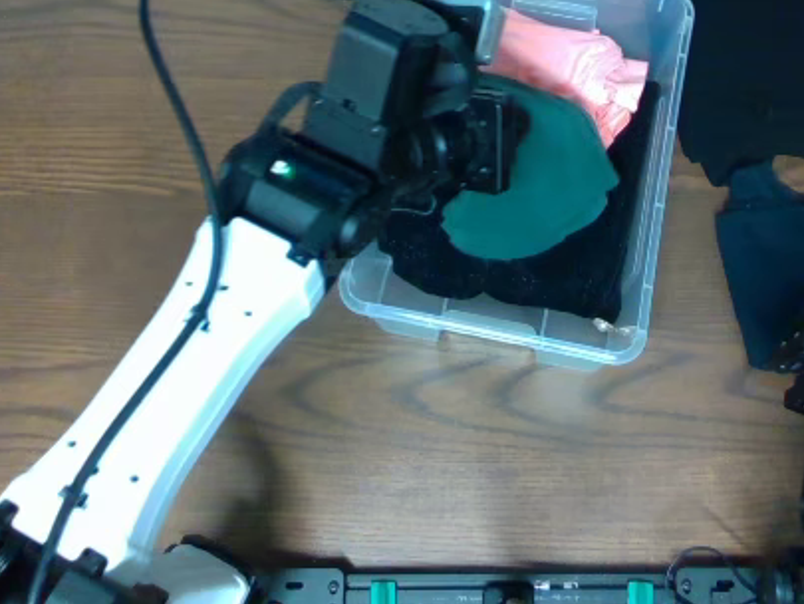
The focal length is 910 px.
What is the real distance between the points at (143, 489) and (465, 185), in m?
0.304
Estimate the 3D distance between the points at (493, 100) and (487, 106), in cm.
0.7
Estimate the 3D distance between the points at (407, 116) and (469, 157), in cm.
9.1
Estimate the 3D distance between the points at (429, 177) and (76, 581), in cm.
31.2
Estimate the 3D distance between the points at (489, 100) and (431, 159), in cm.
5.8
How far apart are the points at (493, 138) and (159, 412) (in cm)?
28.4
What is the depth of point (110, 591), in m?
0.387
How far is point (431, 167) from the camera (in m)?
0.583
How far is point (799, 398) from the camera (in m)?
0.717
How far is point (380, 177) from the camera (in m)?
0.520
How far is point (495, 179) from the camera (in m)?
0.610
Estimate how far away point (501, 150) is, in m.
0.601
